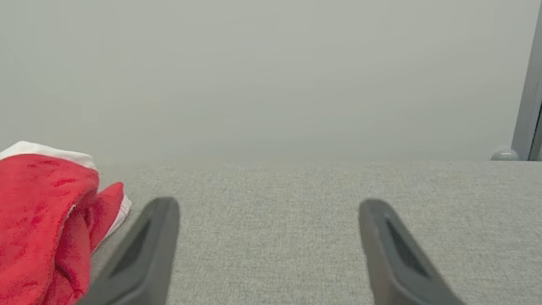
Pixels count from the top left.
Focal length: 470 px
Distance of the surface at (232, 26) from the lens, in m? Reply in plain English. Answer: I'd estimate 0.686 m.
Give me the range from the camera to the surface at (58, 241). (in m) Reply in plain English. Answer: The camera is 0.282 m from the surface at (58, 241).
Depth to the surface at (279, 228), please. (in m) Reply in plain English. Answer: The surface at (279, 228) sits about 0.332 m away.
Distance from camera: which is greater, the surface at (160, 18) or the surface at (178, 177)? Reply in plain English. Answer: The surface at (160, 18).
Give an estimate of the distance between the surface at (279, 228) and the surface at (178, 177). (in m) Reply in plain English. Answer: Approximately 0.131 m.
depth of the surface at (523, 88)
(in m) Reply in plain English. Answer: It's about 0.666 m away.
